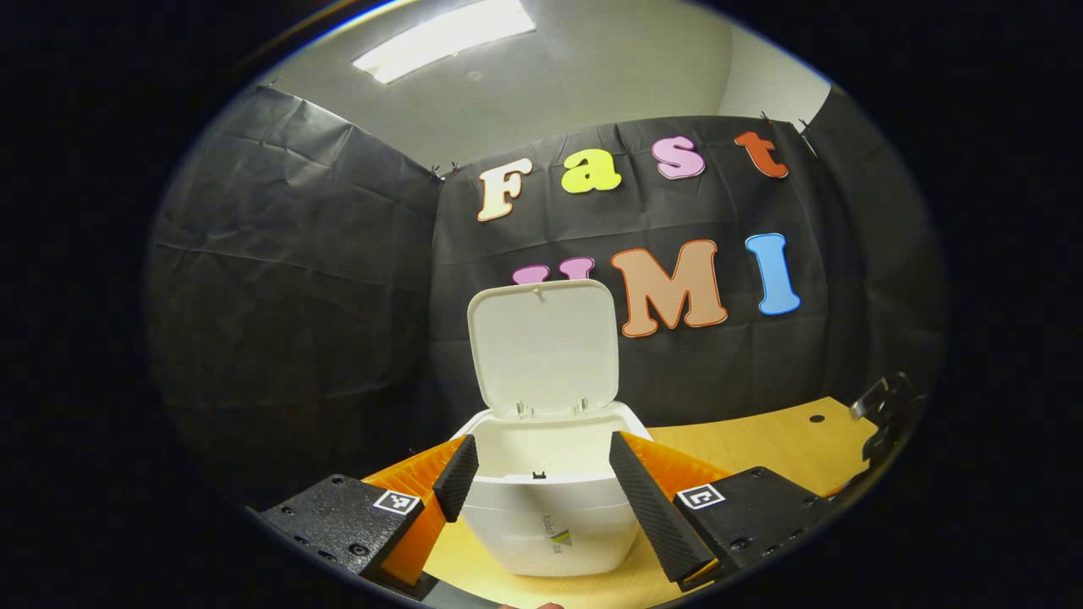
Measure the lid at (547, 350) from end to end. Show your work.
True span: about 19.4 cm
Edge pixels: (473, 358), (617, 343)
Span in the image = sqrt((617 - 473)^2 + (358 - 343)^2) = 145 px
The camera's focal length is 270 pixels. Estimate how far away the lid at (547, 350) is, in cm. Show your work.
Depth = focal length * true span / span in the image = 270 * 19.4 / 145 = 36.1 cm
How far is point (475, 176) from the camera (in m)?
1.077
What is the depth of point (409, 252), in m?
0.975
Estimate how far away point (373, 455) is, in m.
0.656
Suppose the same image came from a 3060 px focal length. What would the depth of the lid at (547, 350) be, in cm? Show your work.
Depth = focal length * true span / span in the image = 3060 * 19.4 / 145 = 409.4 cm
